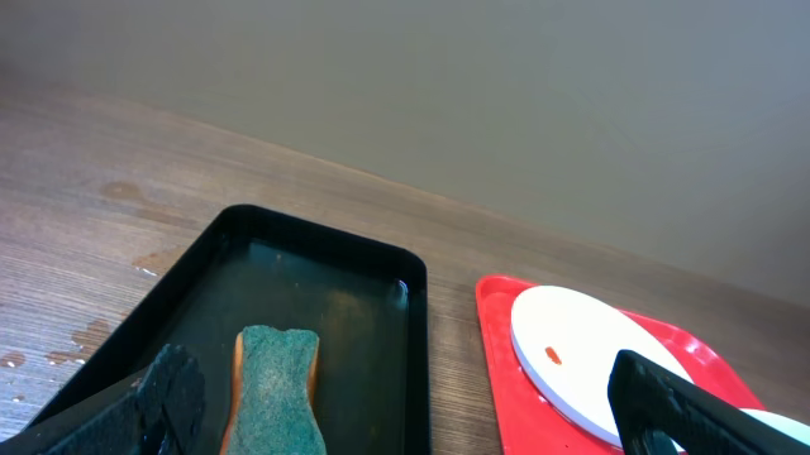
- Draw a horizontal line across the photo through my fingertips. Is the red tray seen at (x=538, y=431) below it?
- yes
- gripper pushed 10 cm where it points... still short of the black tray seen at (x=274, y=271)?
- yes
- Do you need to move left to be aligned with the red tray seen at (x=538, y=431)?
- no
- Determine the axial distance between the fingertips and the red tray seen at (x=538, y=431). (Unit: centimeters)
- 13.8 cm
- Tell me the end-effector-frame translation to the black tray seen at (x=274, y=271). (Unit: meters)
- left 0.117 m, down 0.120 m, forward 0.237 m
